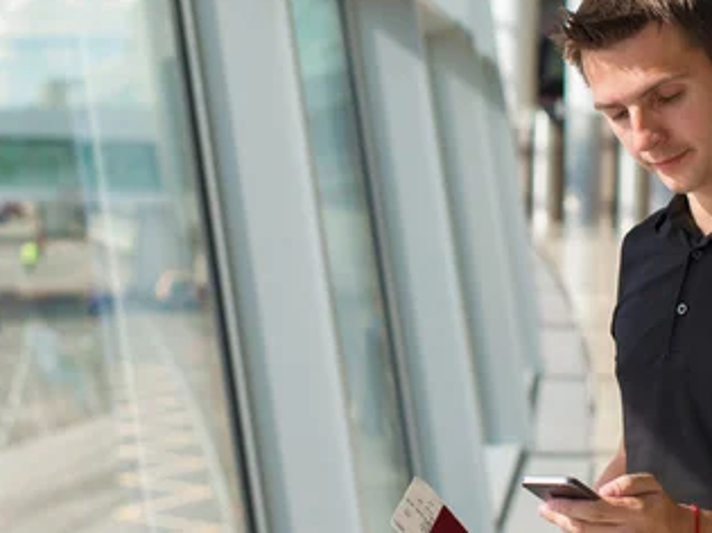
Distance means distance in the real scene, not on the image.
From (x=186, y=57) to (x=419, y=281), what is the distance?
112 inches

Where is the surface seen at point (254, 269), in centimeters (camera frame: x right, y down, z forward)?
(-26, 1, 360)

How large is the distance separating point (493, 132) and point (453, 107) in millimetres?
2406

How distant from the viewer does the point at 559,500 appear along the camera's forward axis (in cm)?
156

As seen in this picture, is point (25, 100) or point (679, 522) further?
point (25, 100)

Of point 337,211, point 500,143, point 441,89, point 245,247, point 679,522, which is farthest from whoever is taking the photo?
point 500,143

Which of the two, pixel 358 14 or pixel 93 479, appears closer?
pixel 358 14

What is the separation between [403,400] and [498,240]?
3348 millimetres

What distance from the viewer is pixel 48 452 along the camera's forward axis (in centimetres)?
1149

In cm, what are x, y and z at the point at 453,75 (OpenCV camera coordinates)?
(66, -130, 944)

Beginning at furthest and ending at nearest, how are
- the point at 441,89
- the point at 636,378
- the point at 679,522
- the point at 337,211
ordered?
the point at 441,89 → the point at 337,211 → the point at 636,378 → the point at 679,522

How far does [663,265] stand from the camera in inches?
76.4

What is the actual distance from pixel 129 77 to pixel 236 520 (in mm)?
1310

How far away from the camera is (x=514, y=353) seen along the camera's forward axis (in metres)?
8.61

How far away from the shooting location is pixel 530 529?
590 centimetres

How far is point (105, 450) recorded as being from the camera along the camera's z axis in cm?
1041

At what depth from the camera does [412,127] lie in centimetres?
615

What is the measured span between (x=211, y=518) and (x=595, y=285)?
14159 millimetres

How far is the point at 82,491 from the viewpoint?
10505 millimetres

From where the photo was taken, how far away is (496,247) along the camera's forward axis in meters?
9.31

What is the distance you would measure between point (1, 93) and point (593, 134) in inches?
588

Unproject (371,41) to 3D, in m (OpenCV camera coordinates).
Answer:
(0.07, -0.96, 5.94)

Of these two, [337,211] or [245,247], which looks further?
[337,211]
